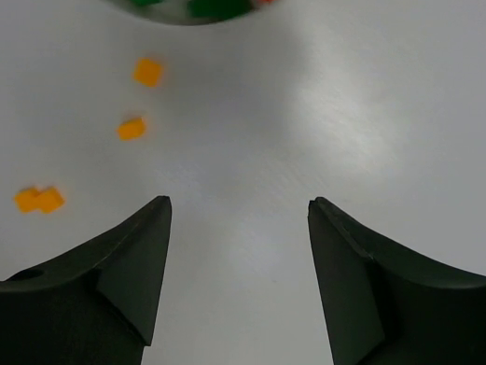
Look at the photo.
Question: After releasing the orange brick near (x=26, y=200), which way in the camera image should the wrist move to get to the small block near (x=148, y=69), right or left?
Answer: Right.

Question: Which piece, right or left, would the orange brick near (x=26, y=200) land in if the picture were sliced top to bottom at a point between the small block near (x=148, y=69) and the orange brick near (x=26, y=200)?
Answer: Left.

